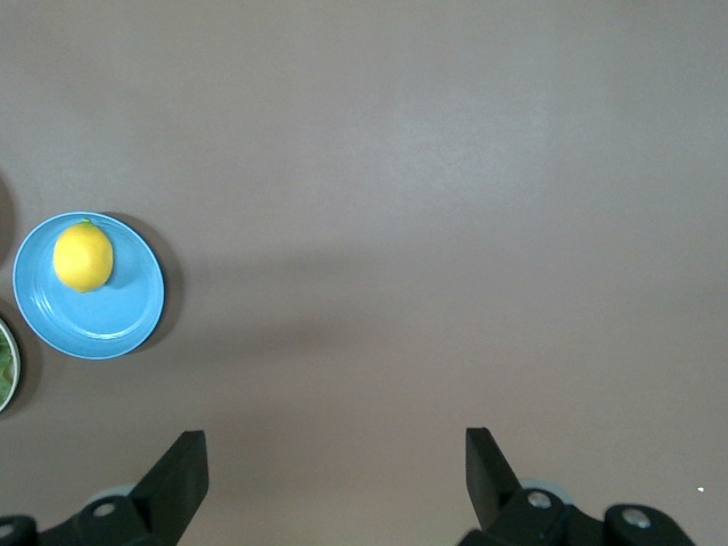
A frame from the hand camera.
The camera sees the blue plate at (118, 322) at a depth of 59 cm.
Checking the point at (421, 428) against the lemon at (84, 255), the farther from the camera turns out to be the point at (421, 428).
In camera coordinates, the point at (610, 273) has a depth of 59 cm.
The photo places the point at (358, 176) at a depth of 57 cm.
